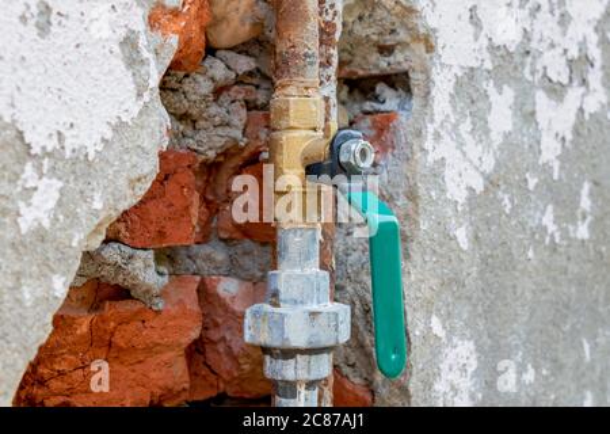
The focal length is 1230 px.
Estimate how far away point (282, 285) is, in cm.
58.0
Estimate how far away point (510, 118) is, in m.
0.746
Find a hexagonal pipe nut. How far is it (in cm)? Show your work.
Location: (297, 326)
Edge pixels: (244, 327), (350, 324)
Span in the image = sqrt((350 - 244)^2 + (327 - 324)^2) = 106 px
Real span: about 4.9 cm
Distance from the camera = focal length * real span / span in the image = 1230 * 4.9 / 106 = 56.9 cm
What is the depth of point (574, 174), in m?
0.806
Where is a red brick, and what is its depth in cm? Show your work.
Location: (117, 345)
Edge pixels: (22, 380), (201, 319)
Span in the image = sqrt((201 - 22)^2 + (380 - 319)^2) = 189 px
Real span: about 9.5 cm
Distance from the camera = focal length * real span / span in the image = 1230 * 9.5 / 189 = 61.8 cm
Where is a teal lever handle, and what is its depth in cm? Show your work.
Location: (384, 281)
Edge pixels: (373, 193), (396, 377)
Span in the image = sqrt((396 - 373)^2 + (377 - 193)^2) = 185 px
Real span: about 8.6 cm
Distance from the camera = focal length * real span / span in the image = 1230 * 8.6 / 185 = 57.2 cm
